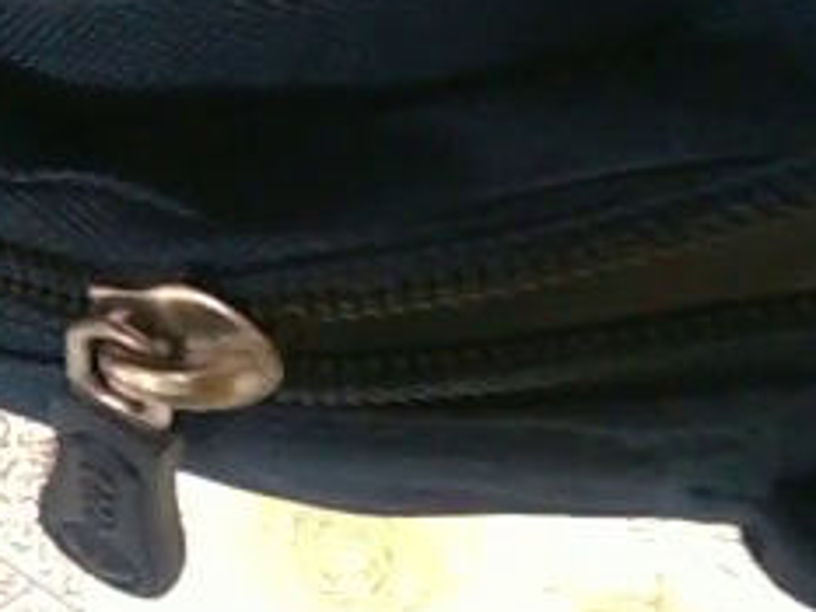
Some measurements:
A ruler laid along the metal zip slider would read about 16 mm.
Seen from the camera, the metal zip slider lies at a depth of 103 mm.
